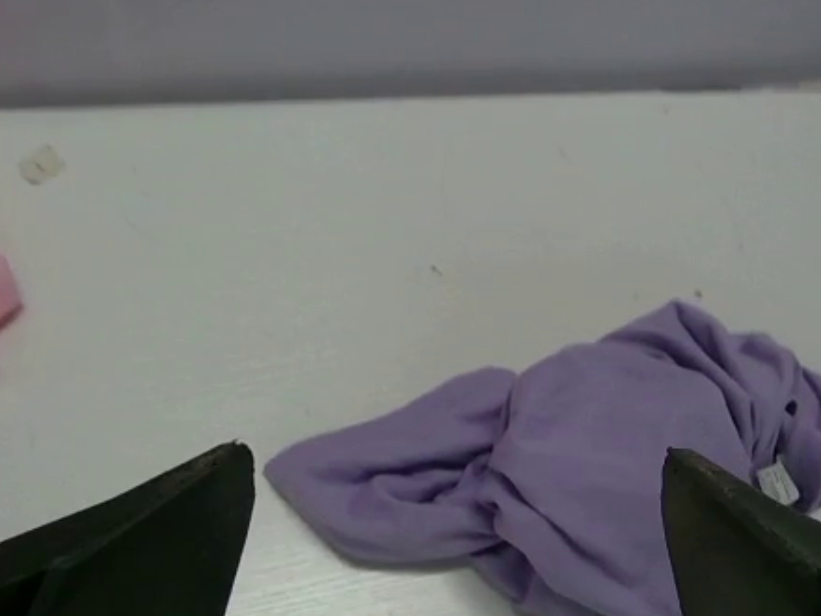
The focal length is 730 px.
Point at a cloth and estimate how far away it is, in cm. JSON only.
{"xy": [527, 475], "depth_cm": 36.2}
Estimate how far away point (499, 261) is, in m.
0.529
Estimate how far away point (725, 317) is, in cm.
55.9
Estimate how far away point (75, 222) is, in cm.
45.8
